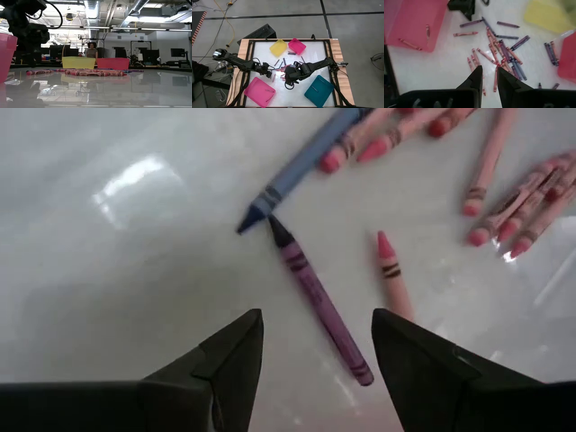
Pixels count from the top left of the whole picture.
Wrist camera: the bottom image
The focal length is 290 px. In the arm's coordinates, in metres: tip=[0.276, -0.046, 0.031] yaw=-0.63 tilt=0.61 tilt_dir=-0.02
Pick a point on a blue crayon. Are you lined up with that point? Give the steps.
Blue crayon: pixel (302, 158)
Going straight down, the gripper lands at: (294, 317)
Offset right in the image ≈ 0.004 m
Offset up in the image ≈ 0.068 m
Image right, in the arm's axes = (cos(yaw), sin(yaw)) = (cos(-0.63), sin(-0.63)) = (0.808, -0.589)
Image up, in the arm's axes = (-sin(yaw), cos(yaw)) = (0.589, 0.808)
Move = offset right × image right + offset up × image up = 0.004 × (0.808, -0.589) + 0.068 × (0.589, 0.808) = (0.043, 0.053) m
Target = tip + move = (0.276, -0.046) + (0.043, 0.053) = (0.319, 0.007) m
Length of the move = √(0.043² + 0.053²) = 0.068 m
Lined up (within 0.02 m)? 0.068 ≥ 0.02, so no
